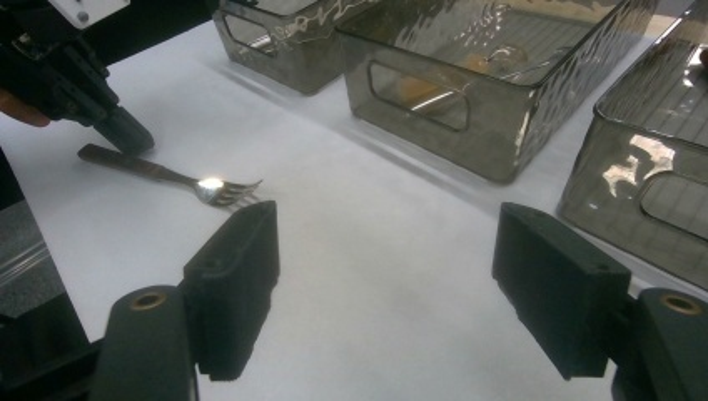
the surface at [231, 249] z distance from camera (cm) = 7
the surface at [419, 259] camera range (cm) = 22
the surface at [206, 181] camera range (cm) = 29
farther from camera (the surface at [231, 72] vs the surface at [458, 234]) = surface at [231, 72]
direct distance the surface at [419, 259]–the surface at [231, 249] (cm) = 16
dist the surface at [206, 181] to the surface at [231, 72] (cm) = 17
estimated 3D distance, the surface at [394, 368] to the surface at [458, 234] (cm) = 9
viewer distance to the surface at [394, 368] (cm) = 18
